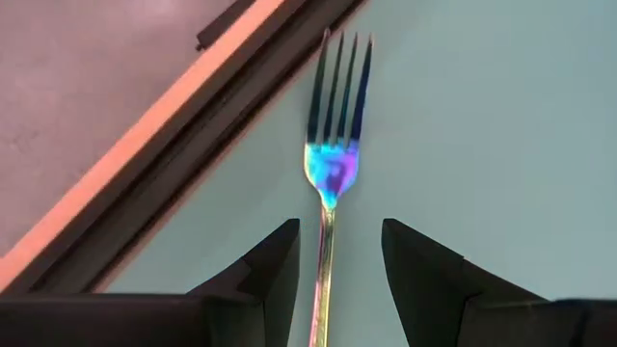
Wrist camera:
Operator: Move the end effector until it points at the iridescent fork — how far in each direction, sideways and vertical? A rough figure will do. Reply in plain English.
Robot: Shift 0 centimetres left and 2 centimetres up.
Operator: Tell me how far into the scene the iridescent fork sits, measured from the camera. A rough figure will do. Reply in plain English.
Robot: It's roughly 14 centimetres from the lens.
